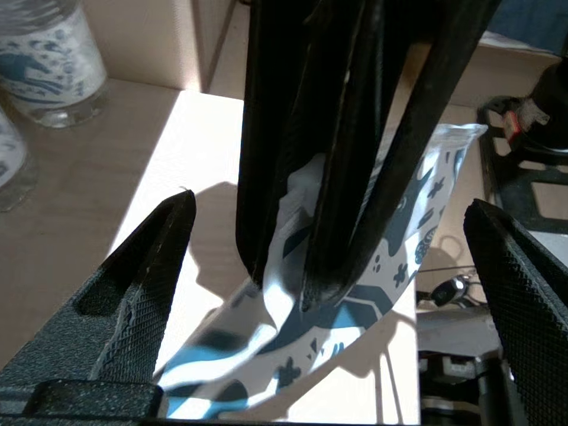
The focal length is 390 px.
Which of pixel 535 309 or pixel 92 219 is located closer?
pixel 535 309

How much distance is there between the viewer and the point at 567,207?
41.6 cm

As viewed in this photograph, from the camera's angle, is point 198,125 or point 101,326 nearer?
point 101,326

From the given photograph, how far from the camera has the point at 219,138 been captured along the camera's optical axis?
1.004 ft

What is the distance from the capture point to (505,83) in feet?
4.527

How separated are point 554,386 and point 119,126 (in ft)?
1.020

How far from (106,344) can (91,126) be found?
27.6 cm

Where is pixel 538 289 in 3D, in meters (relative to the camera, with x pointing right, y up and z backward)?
(0.055, -0.017, -0.080)

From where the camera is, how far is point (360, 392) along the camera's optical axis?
0.703 ft

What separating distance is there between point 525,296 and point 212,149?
25.1cm

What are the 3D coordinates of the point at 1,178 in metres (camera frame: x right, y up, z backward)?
(-0.168, 0.020, -0.237)

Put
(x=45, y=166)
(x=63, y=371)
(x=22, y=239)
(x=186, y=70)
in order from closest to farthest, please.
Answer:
(x=63, y=371), (x=22, y=239), (x=45, y=166), (x=186, y=70)

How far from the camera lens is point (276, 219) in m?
0.070

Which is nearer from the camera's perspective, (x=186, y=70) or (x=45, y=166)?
(x=45, y=166)

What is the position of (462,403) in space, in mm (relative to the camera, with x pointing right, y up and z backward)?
(340, -362, -706)

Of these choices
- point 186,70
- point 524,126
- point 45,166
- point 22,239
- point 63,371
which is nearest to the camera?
point 63,371

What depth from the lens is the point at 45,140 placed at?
0.291m

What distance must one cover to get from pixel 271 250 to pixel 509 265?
0.060 m

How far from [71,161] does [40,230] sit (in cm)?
5.7

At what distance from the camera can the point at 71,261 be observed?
0.242 meters

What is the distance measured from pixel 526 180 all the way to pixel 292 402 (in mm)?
387

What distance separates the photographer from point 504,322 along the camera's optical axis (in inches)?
3.58

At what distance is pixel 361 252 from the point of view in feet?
0.218
